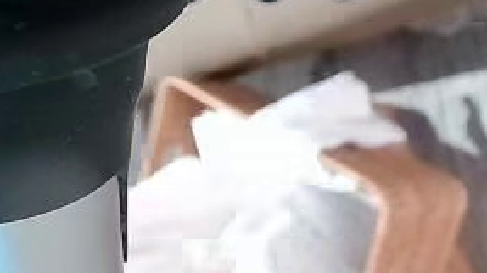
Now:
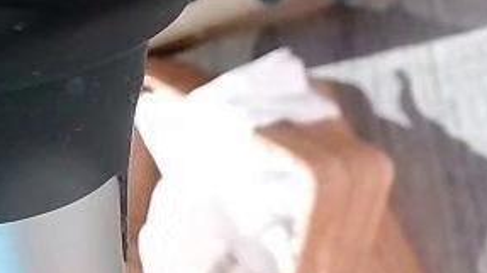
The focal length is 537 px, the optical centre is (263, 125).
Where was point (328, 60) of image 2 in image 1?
[390, 85]
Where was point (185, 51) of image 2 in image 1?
[246, 74]
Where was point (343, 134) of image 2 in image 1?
[410, 160]
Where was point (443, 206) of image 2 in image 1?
out of view
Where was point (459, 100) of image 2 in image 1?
out of view
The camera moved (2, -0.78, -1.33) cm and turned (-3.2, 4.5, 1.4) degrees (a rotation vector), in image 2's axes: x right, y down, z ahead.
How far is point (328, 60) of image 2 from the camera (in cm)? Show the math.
In image 1: (390, 85)
Lens distortion: small
Without the rotation = (390, 85) rotated by (3.2, -4.5, -1.4) degrees = (345, 53)
Disparity in x = 345 - 328 = 17 px
Pixels from centre = 345 - 263 = 82 px
Depth = (focal length * move right - pixels from centre * move ahead) / disparity = (537 * 2 - 82 * (-1.33)) / 17 = (1074 - (-109.06)) / 17 = 1183.06 / 17 = 69.6 cm
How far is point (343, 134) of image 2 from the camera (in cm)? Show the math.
In image 1: (410, 160)
Lens distortion: small
Without the rotation = (410, 160) rotated by (3.2, -4.5, -1.4) degrees = (366, 127)
Disparity in x = 366 - 343 = 23 px
Pixels from centre = 366 - 263 = 103 px
Depth = (focal length * move right - pixels from centre * move ahead) / disparity = (537 * 2 - 103 * (-1.33)) / 23 = (1074 - (-136.99)) / 23 = 1210.99 / 23 = 52.7 cm
